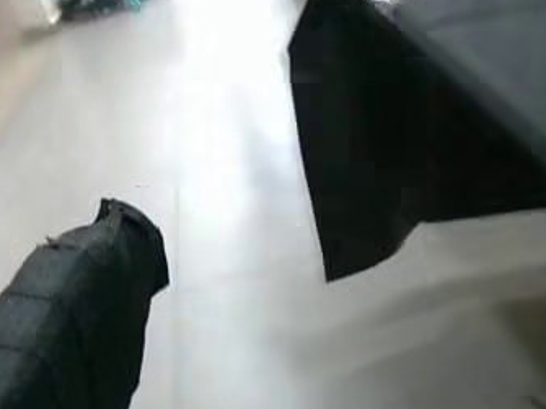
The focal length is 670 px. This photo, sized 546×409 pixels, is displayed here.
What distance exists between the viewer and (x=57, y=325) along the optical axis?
0.075 m

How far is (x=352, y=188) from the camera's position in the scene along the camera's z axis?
0.989m

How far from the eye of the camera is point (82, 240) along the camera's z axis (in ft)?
0.298

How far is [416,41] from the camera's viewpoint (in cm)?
53.4

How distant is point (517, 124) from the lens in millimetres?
370

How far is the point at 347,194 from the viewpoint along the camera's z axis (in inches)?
39.40

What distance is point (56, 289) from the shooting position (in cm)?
8.0

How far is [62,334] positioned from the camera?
0.076 meters

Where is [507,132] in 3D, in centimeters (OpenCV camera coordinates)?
(14.1, -4.3, 38.7)

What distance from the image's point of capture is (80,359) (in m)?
0.080
